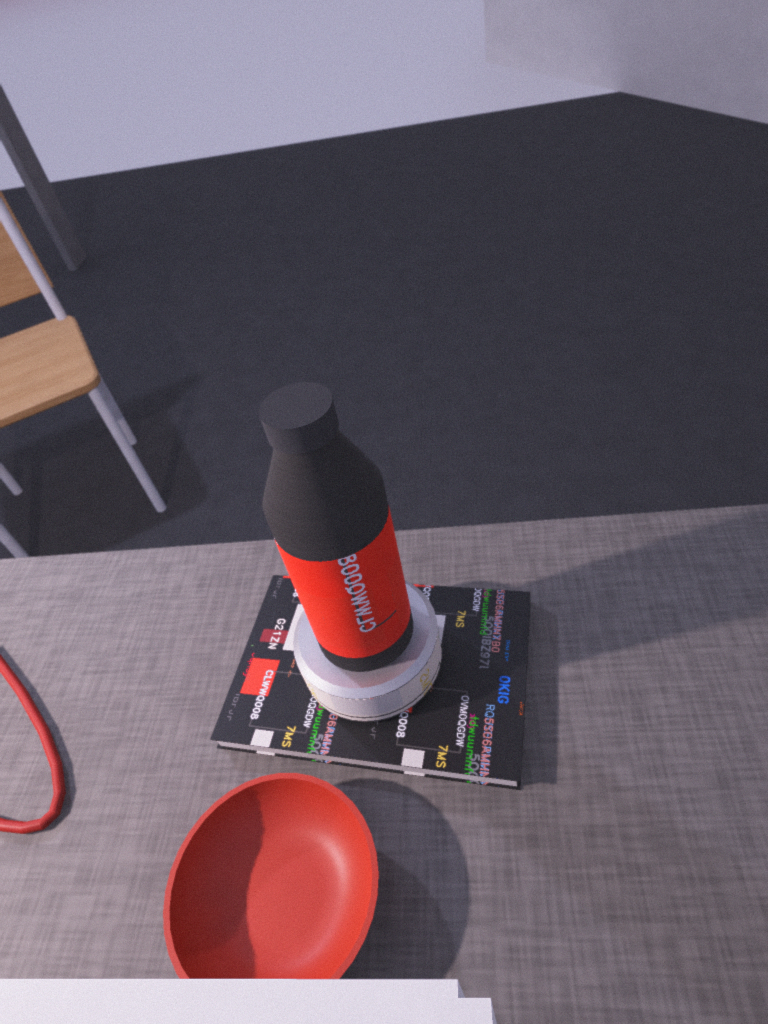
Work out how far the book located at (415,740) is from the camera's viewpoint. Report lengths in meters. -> 0.360
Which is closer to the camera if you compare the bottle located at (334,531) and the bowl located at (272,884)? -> bottle
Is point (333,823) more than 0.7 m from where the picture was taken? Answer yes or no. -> no
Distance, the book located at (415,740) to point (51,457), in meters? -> 2.145
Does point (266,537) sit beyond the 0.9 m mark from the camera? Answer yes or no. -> yes
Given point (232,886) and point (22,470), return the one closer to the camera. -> point (232,886)
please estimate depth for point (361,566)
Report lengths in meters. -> 0.294
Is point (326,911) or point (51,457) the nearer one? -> point (326,911)
